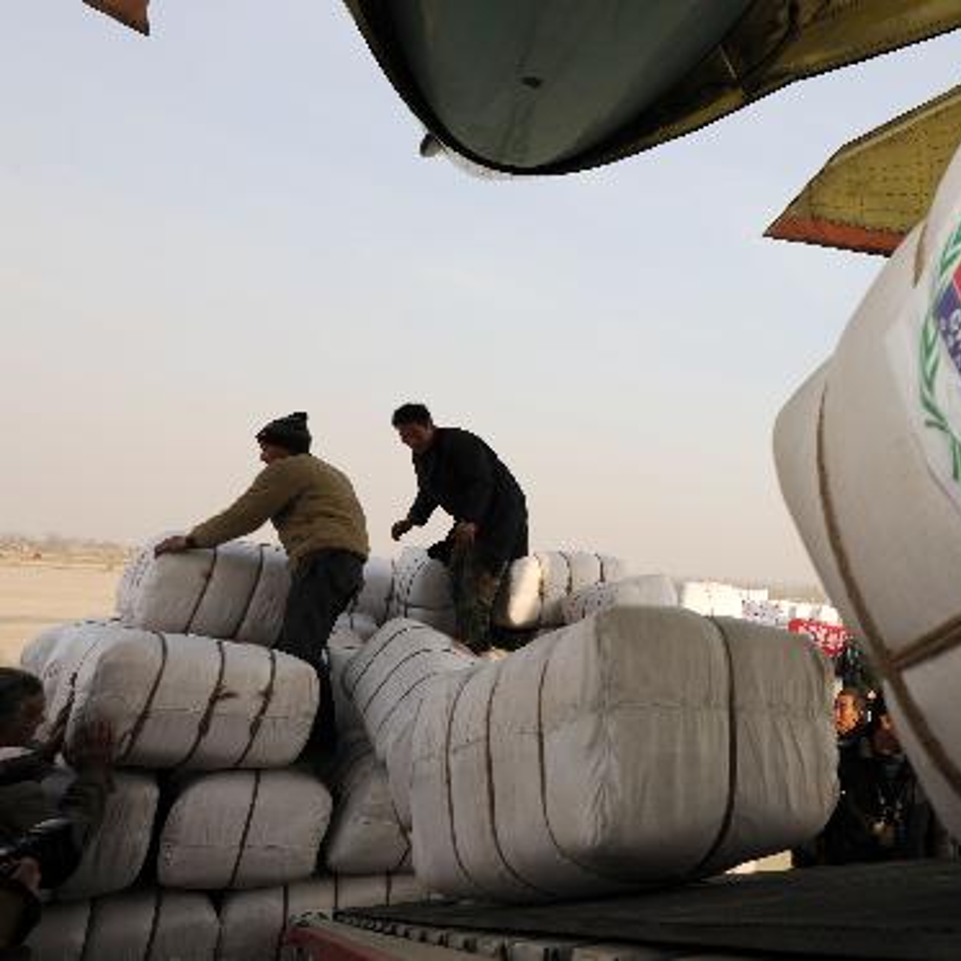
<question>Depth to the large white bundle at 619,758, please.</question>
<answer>about 301 centimeters</answer>
